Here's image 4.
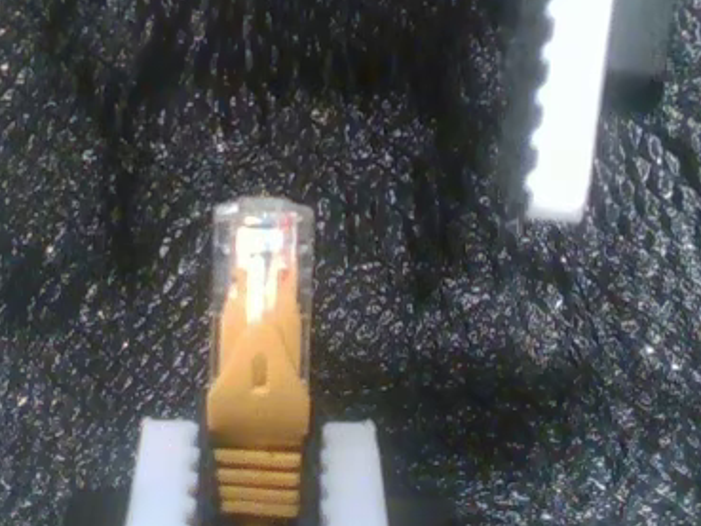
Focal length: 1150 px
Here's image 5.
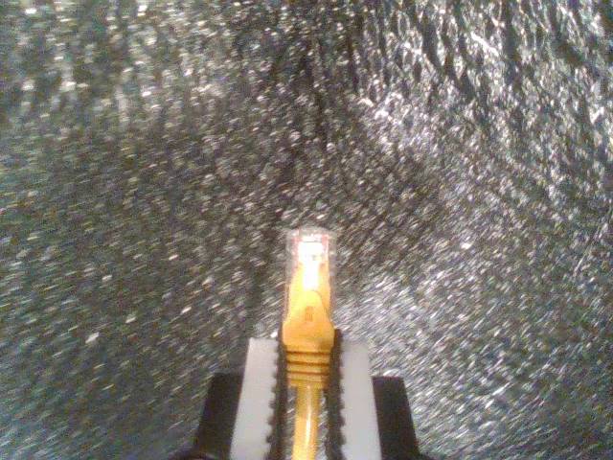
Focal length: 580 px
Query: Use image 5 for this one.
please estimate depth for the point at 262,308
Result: around 25.8 cm
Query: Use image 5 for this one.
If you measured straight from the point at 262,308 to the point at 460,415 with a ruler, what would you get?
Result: around 10.2 cm
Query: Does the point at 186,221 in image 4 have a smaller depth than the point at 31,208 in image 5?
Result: no
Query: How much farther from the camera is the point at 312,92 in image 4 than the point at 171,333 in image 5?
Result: 15.6 cm
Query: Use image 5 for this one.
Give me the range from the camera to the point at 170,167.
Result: around 24.9 cm
